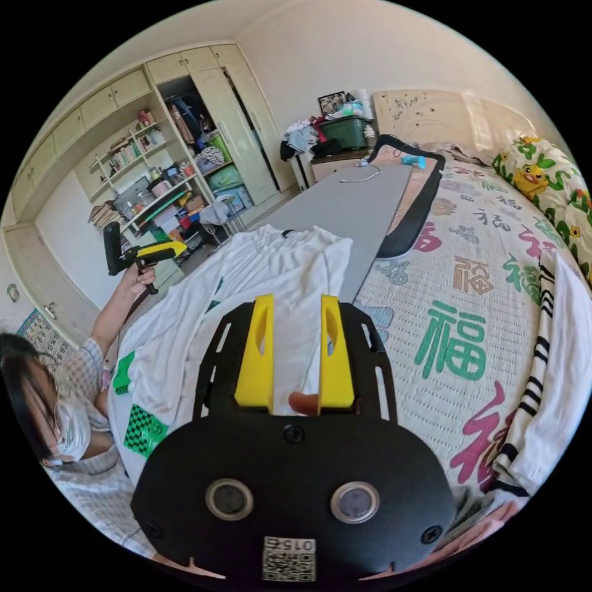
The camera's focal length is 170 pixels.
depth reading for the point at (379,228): 13.6 inches
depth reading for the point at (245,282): 14.6 inches
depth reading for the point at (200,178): 60.6 inches
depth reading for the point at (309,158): 56.5 inches
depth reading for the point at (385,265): 10.9 inches
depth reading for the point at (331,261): 11.3 inches
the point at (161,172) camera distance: 58.2 inches
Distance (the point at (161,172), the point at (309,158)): 74.5 inches
